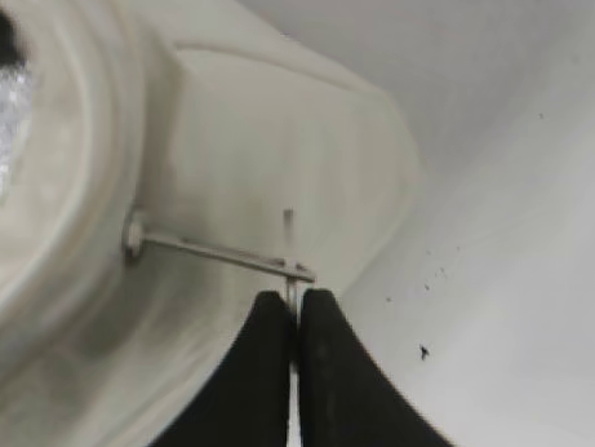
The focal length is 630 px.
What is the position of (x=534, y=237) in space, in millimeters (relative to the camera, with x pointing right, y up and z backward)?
(66, -4, -177)

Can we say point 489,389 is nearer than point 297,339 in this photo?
No

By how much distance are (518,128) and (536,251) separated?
1.38 inches

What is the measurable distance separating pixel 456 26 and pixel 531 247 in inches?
2.69

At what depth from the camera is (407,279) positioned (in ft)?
0.622

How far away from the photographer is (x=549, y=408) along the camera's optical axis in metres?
0.175

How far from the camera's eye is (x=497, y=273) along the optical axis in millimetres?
181

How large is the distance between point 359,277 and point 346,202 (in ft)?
0.079

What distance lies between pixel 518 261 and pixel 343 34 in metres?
0.088

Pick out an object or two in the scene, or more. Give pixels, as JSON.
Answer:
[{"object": "zipper track", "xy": [83, 185]}]

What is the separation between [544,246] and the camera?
0.176m

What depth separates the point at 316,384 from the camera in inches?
3.43

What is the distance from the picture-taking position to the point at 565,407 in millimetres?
173

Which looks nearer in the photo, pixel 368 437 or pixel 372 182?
pixel 368 437

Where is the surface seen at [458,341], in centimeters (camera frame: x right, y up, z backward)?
(4.7, -3.4, -18.4)

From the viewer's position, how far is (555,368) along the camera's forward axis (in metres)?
0.174

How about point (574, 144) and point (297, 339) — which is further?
point (574, 144)

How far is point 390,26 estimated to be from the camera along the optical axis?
0.195 meters
